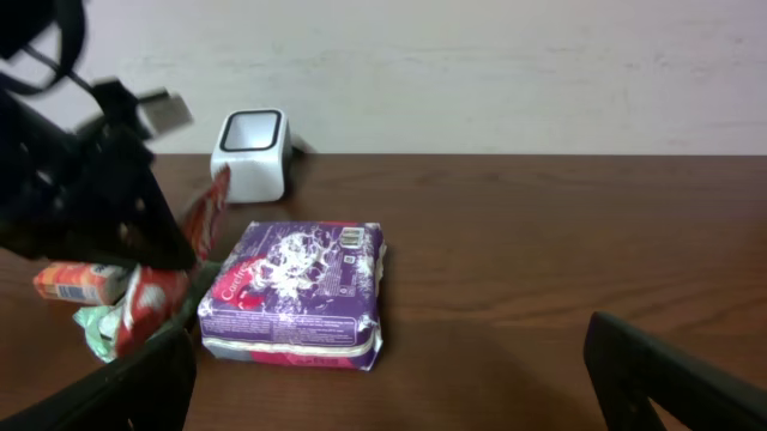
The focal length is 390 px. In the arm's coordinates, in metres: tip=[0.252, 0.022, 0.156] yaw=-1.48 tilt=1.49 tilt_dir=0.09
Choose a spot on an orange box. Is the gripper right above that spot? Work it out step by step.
Orange box: pixel (89, 283)
Where the gripper would land: below the image
Gap right in the image ≈ -0.254 m
Gap up in the image ≈ 0.191 m
Image right, in the arm's axes = (cos(yaw), sin(yaw)) = (cos(-1.48), sin(-1.48)) = (0.091, -0.996)
Image up, in the arm's axes = (-sin(yaw), cos(yaw)) = (0.996, 0.091)
Move = gap right × image right + gap up × image up = -0.254 × (0.091, -0.996) + 0.191 × (0.996, 0.091) = (0.167, 0.270) m
Target = tip + move = (0.252, 0.022) + (0.167, 0.270) = (0.419, 0.292) m
Length of the move = √(0.167² + 0.270²) = 0.317 m
Lined up (within 0.02 m)? 0.317 ≥ 0.02, so no
